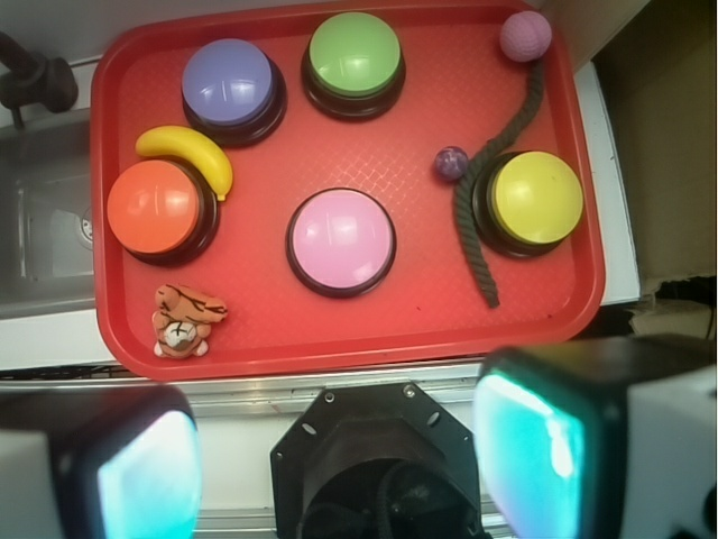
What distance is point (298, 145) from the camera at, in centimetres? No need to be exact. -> Approximately 31 centimetres.
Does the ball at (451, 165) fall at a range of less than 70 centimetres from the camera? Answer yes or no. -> Yes.
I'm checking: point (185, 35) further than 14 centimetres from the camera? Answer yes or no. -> Yes.
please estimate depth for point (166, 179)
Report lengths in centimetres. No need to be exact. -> Approximately 27 centimetres.
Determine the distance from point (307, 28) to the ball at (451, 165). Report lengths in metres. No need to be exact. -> Approximately 0.17 metres.
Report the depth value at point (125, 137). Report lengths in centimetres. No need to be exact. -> Approximately 30 centimetres.
